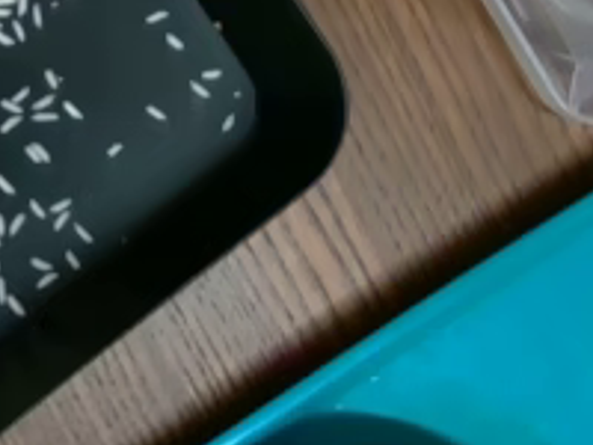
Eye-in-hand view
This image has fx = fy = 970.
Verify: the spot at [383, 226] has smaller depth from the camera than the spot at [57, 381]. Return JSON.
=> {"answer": false}
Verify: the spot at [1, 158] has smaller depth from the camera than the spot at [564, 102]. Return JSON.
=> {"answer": true}
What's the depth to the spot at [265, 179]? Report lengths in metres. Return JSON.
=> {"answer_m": 0.264}
